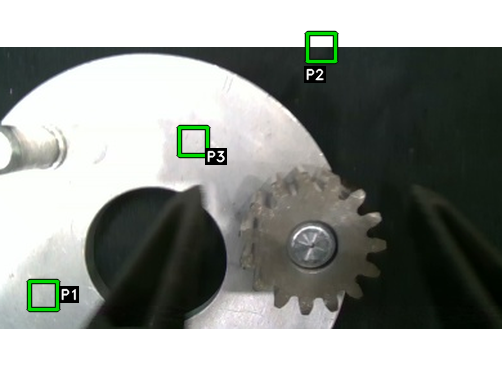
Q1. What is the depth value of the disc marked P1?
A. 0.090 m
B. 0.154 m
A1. B

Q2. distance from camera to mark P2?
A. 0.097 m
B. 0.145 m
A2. B

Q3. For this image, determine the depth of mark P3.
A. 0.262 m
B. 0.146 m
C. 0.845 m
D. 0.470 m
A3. B

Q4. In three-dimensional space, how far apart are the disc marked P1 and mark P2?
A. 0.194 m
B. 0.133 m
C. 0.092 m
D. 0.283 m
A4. B

